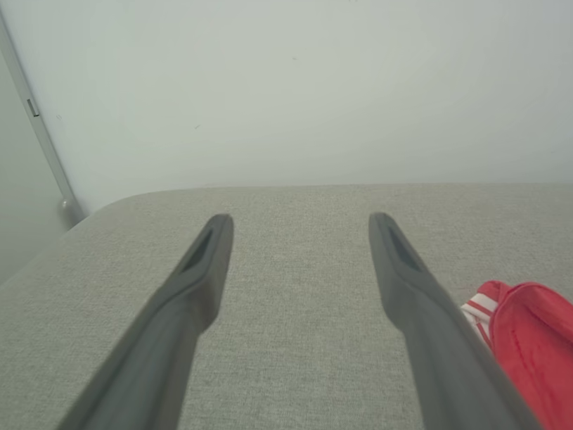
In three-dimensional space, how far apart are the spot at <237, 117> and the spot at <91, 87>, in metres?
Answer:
0.310
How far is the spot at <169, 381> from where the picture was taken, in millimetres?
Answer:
67
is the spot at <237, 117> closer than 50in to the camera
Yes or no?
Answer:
Yes
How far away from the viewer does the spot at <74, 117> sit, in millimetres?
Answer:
764
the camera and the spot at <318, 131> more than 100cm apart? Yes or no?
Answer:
No
